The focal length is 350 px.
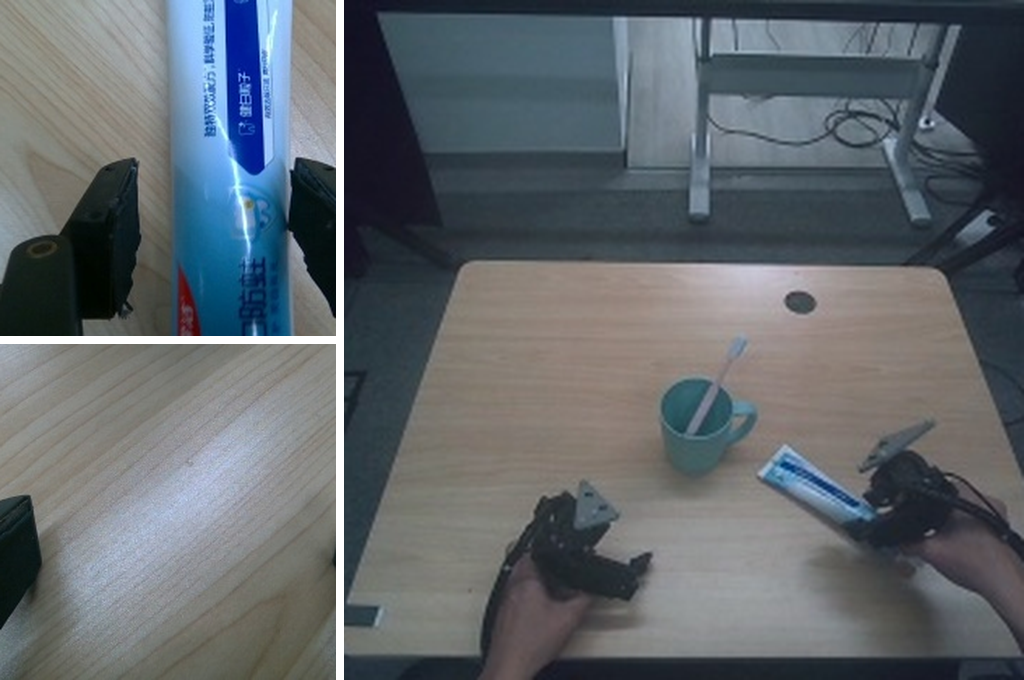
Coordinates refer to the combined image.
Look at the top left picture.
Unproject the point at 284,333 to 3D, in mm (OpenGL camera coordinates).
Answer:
(30, -42, -89)

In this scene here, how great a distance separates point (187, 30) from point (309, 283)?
103 mm

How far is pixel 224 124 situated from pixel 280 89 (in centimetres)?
2.0

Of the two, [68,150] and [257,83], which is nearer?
[257,83]

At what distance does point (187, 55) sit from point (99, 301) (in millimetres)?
82

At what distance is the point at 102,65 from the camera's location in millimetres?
145

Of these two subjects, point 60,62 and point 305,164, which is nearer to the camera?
point 305,164

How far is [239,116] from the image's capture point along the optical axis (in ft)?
0.365

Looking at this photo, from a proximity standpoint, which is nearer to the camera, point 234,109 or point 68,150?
point 234,109

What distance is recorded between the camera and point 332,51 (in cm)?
13.8

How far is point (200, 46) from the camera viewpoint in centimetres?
11.7

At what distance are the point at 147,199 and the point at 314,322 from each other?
3.08 inches

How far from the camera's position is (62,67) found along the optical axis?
0.479ft

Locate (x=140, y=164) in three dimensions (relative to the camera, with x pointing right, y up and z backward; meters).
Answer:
(-0.011, 0.001, -0.140)

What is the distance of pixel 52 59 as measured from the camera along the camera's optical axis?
147 mm

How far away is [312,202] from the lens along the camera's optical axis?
0.085 m

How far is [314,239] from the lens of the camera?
0.084 m
